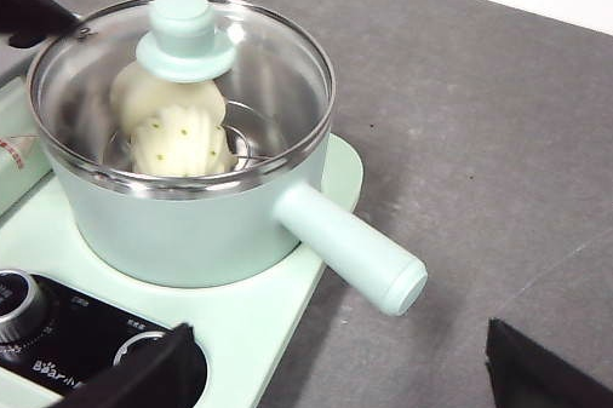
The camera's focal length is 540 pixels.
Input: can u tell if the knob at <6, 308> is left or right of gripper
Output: Left, as far as I can tell.
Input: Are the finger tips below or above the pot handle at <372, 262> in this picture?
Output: The finger tips appear below the pot handle at <372, 262> in the picture.
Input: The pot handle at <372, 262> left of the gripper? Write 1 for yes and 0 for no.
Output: 0
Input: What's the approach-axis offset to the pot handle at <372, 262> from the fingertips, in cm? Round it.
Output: I'd say 13 cm.
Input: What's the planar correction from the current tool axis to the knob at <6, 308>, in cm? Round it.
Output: To center the knob at <6, 308> on the tool axis, the gripper moves 16 cm to the left and 7 cm down.
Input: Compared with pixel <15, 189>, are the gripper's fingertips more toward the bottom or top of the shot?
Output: The gripper's fingertips are nearer the bottom of the shot than pixel <15, 189>.
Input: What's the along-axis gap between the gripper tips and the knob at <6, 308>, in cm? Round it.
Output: Approx. 13 cm.
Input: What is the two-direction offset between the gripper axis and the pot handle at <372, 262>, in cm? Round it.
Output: Move 1 cm to the right and 4 cm down.
